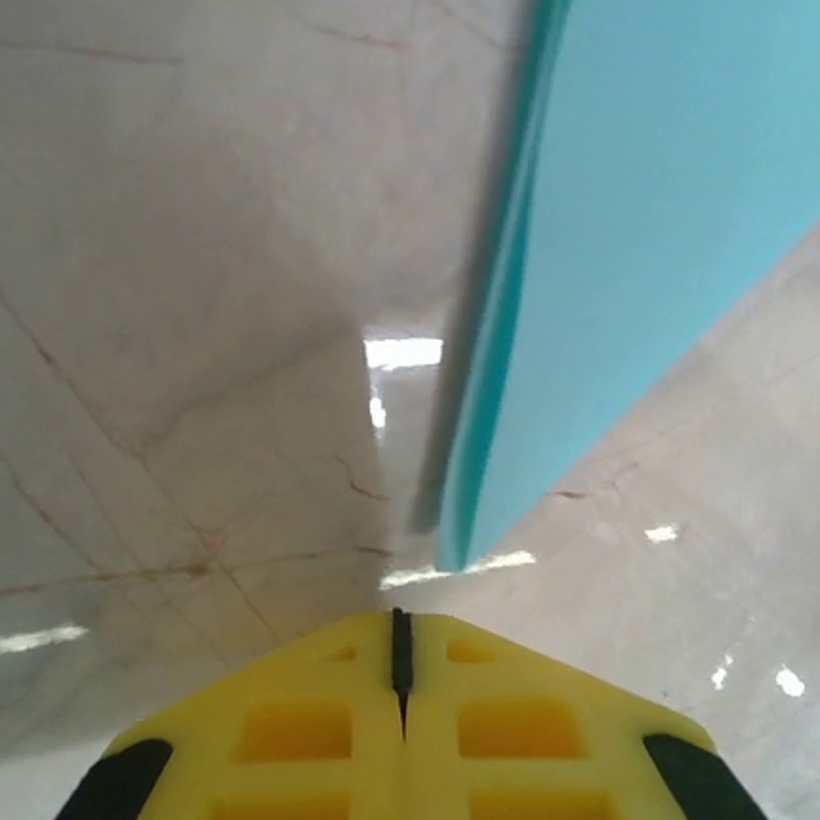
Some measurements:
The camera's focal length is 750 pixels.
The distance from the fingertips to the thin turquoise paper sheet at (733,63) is 3.1 inches.
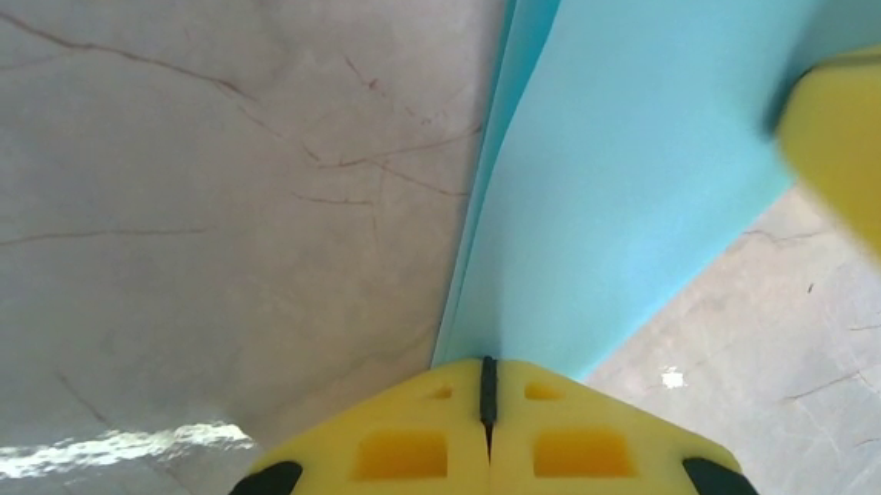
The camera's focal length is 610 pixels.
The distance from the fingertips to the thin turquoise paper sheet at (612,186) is 1.5 inches.
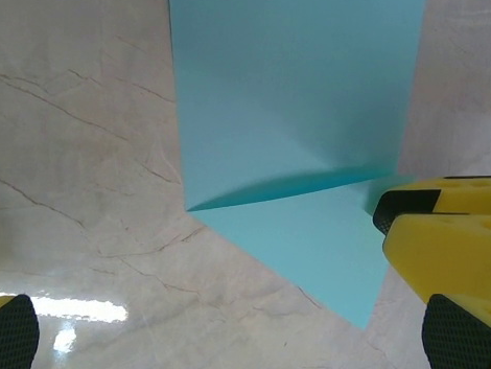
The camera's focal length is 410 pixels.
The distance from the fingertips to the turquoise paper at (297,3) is 4.1 inches.
